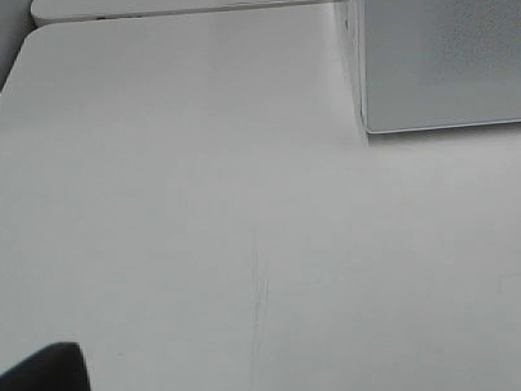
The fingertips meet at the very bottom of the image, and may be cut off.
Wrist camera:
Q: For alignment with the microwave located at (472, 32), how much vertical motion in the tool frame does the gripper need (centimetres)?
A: up 3.7 cm
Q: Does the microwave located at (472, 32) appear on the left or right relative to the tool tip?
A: right
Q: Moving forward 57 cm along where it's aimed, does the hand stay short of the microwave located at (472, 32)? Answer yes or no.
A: no
